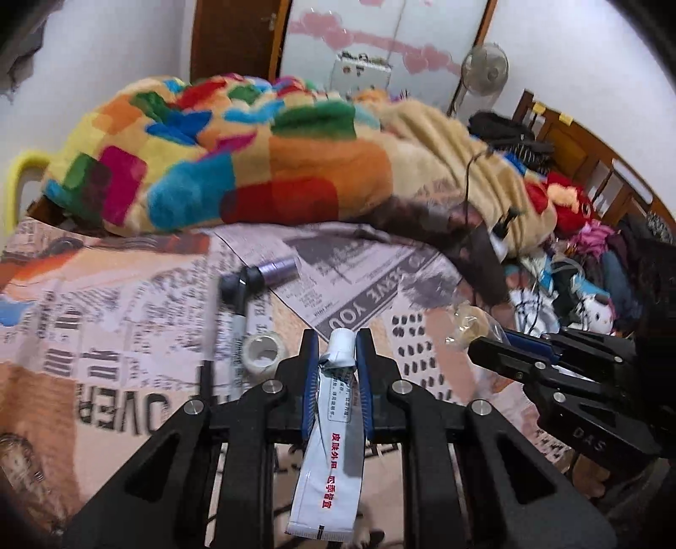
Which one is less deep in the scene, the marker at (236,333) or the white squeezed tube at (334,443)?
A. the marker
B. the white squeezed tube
B

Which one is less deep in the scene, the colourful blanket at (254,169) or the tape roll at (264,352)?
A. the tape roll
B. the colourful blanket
A

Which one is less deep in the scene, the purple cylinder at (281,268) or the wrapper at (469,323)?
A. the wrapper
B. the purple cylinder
A

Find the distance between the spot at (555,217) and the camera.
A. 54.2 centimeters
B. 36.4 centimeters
A

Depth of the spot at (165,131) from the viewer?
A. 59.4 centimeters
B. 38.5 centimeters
B

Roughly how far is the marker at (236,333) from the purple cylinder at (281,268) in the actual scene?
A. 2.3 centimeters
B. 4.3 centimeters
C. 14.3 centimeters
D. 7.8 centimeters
D

